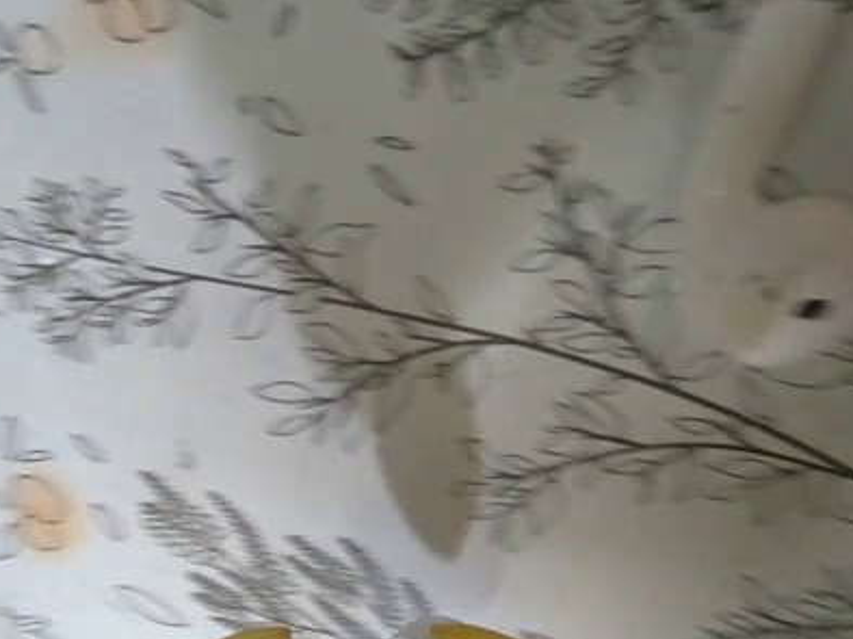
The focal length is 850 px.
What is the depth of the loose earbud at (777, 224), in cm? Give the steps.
Physical span ≈ 2.9 cm
Edge pixels: (742, 32), (802, 360)
Span in the image = √((802 − 742)² + (360 − 32)²) = 333 px
Distance from the camera = focal length × physical span / span in the image = 850 × 2.9 / 333 = 7.4 cm
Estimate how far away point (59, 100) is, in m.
0.098
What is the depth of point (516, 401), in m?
0.094
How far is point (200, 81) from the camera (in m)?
0.092
